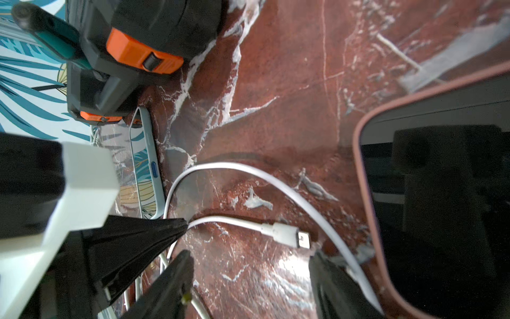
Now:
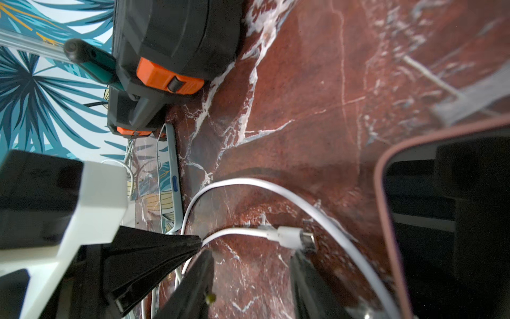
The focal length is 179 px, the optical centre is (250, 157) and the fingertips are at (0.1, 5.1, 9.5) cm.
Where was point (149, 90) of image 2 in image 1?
[121, 68]
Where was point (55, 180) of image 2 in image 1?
[33, 161]
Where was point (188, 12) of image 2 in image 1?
out of view
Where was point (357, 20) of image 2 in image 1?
[337, 0]
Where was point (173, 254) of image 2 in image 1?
[160, 237]
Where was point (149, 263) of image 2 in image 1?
[136, 248]
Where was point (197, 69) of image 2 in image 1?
[177, 46]
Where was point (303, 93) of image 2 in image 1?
[287, 70]
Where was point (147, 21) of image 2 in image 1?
out of view
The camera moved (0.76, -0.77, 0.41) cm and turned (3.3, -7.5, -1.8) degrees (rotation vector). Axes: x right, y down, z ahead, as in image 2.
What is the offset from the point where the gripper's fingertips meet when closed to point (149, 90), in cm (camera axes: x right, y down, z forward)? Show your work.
In image 1: (121, 68)
Lens distortion: small
With the camera's turn undone = (121, 68) rotated by (-3.3, 7.5, 1.8) degrees = (159, 84)
Parallax in x = 159 − 149 = 10 px
Pixels from centre = 159 − 250 = -91 px
Depth = (focal length × move right − pixels from centre × move ahead) ÷ parallax = (179 × 0.76 − (-91) × 0.41) ÷ 10 = (136.04 − (-37.31)) ÷ 10 = 173.35 ÷ 10 = 17.3 cm
Right of the camera ≈ -9.8 cm
Down from the camera ≈ -6.0 cm
Offset = (right, down, depth) − fingertips = (-9.8, -6.0, 17.3) − (0.1, 5.1, 9.5) = (-9.9, -11.1, 7.8) cm
Would the fingertips close on that exact spot? no
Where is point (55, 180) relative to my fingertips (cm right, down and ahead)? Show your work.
In image 1: (33, 161)
Lens distortion: small
With the camera's turn undone = (33, 161) rotated by (-3.3, 7.5, 1.8) degrees = (83, 165)
Parallax in x = 83 − 55 = 28 px
Pixels from centre = 83 − 250 = -167 px
Depth = (focal length × move right − pixels from centre × move ahead) ÷ parallax = (179 × 0.76 − (-167) × 0.41) ÷ 28 = (136.04 − (-68.47)) ÷ 28 = 204.51 ÷ 28 = 7.3 cm
Right of the camera = (x − centre x) × depth ÷ focal length = (55 − 250) × 7.3 ÷ 179 = -8.0 cm
Down from the camera = (y − centre y) × depth ÷ focal length = (180 − 157) × 7.3 ÷ 179 = 0.9 cm
Offset = (right, down, depth) − fingertips = (-8.0, 0.9, 7.3) − (0.1, 5.1, 9.5) = (-8.1, -4.2, -2.2) cm
Would the fingertips close on that exact spot? no
